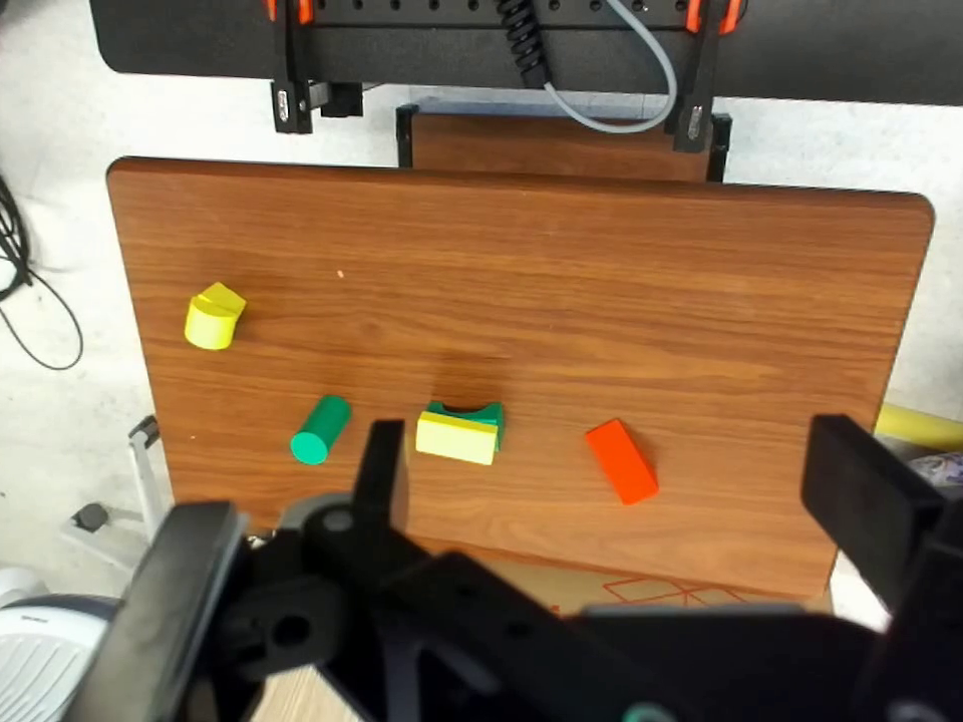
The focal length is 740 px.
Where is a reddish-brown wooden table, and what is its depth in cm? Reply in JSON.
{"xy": [646, 292], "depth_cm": 52.5}
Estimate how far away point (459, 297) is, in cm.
55.8
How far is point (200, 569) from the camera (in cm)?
10.0
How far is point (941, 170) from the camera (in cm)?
107.7
